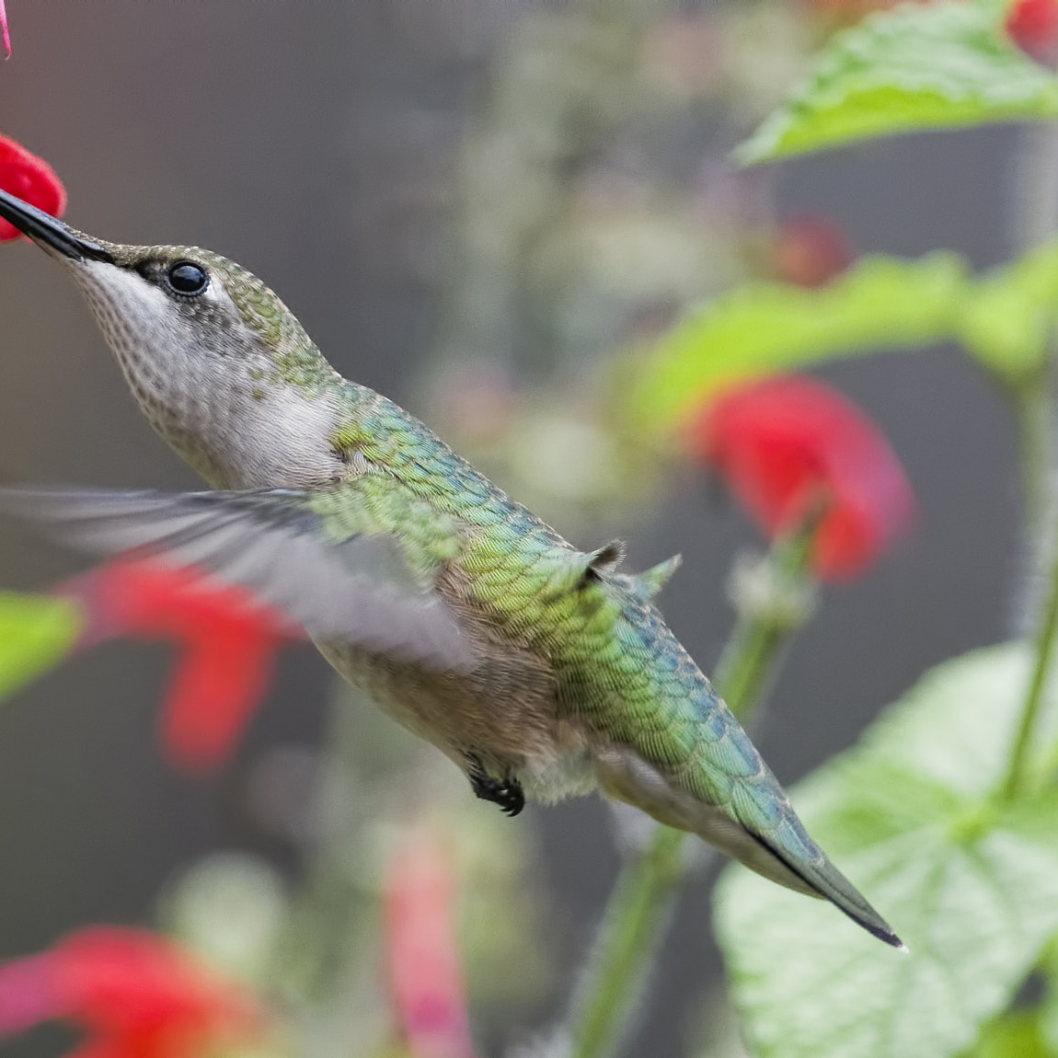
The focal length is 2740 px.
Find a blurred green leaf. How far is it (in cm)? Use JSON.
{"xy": [795, 328], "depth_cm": 27.5}
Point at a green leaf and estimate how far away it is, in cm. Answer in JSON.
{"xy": [939, 860], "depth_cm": 22.0}
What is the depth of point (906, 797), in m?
0.229
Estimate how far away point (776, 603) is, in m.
0.221
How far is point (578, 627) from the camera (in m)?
0.219
